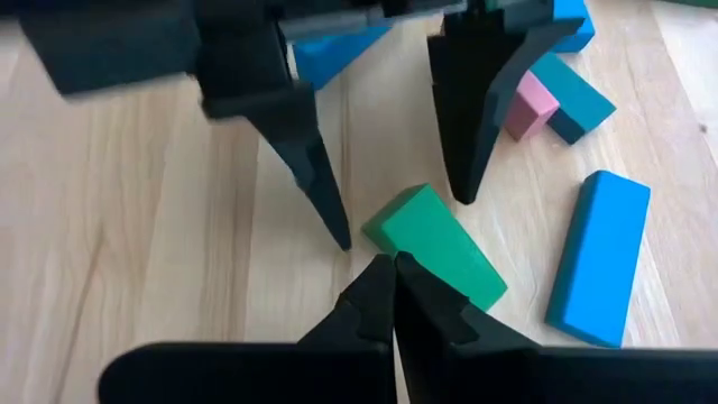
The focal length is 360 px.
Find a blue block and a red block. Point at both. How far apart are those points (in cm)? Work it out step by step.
Blue block: at (589, 301), depth ≈ 14.7 cm
Red block: at (534, 104), depth ≈ 16.8 cm
Offset across the image ≈ 8.7 cm
Depth offset = 16.8 - 14.7 = 2.1 cm
Straight-line distance = √(offset across the image² + depth offset²) = √(8.7² + 2.1²) = 8.9 cm
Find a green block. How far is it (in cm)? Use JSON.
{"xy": [415, 228], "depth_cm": 14.7}
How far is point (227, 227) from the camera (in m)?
0.172
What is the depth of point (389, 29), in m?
0.215
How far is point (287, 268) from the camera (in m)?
0.165
